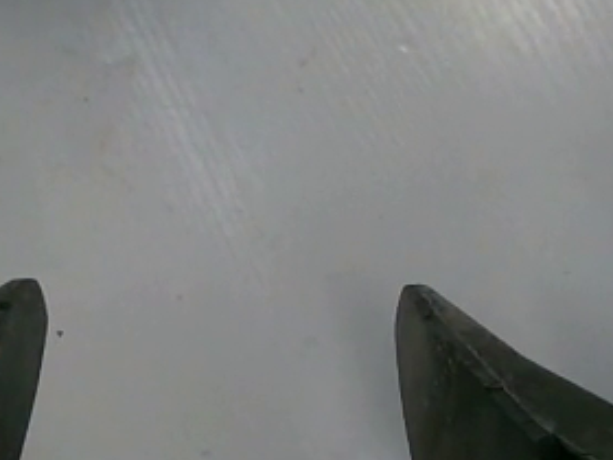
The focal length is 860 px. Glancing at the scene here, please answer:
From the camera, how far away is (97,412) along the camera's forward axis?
0.341 meters

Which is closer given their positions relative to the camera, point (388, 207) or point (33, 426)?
point (388, 207)

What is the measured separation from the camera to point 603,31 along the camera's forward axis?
0.262 m

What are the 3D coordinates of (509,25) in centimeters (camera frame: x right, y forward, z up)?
(6.3, 27.0, 6.4)

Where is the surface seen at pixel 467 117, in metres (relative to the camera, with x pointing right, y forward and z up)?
(0.051, 0.278, 0.036)

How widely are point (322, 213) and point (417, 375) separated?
168 millimetres

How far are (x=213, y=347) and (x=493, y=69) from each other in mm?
140

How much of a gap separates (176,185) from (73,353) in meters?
0.084

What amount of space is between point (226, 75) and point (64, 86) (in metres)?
0.070

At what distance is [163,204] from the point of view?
12.56 inches

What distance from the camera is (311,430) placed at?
0.310m

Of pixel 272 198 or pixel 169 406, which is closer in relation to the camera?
pixel 272 198

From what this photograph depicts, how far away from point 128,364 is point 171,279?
0.133ft

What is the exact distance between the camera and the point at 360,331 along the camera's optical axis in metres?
0.299

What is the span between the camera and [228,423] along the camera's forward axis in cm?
32.1

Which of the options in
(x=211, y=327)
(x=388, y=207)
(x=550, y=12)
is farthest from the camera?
(x=211, y=327)

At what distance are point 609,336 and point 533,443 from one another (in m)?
0.202

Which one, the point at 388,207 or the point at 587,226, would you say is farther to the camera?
the point at 388,207

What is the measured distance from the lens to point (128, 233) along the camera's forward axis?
326 mm

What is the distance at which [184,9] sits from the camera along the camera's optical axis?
30.6 cm

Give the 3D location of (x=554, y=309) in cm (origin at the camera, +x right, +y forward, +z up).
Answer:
(7.8, 27.7, -2.5)

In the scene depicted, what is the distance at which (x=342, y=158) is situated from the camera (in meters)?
0.294

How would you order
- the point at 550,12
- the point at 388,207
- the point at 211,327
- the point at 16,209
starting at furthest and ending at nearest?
the point at 16,209 → the point at 211,327 → the point at 388,207 → the point at 550,12
